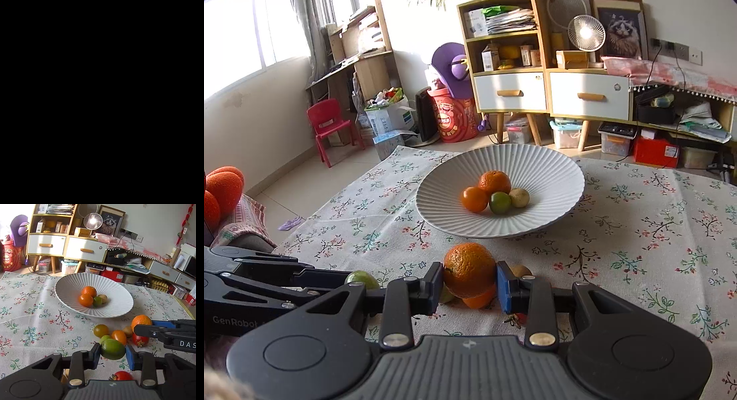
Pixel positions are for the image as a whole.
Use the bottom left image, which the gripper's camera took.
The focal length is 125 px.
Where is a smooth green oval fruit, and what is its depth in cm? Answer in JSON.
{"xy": [113, 349], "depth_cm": 13.8}
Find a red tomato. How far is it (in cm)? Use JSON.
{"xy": [139, 340], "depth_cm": 25.3}
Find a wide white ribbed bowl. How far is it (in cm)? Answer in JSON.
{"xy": [69, 287], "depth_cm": 31.7}
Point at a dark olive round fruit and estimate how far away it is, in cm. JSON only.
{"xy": [101, 330], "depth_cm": 24.8}
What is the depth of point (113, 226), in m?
1.089
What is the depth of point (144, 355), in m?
0.095
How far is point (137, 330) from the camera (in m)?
0.184
